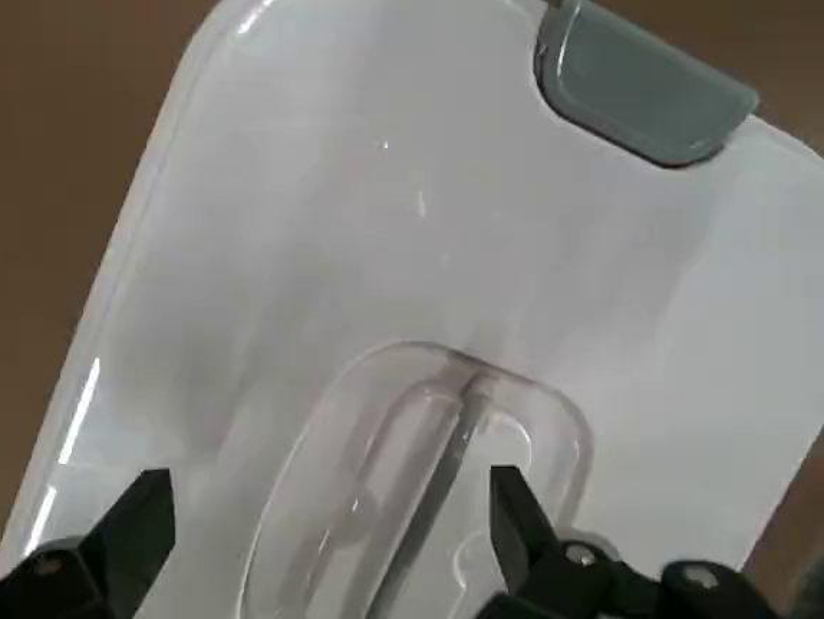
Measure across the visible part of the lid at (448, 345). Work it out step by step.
Actual span ~ 22.9 cm
Edges: (116, 227), (794, 468)
Apparent span = sqrt((794 - 116)**2 + (468 - 227)**2) = 720 px
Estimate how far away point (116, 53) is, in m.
0.144
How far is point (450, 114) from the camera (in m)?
0.152
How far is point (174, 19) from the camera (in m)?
0.144
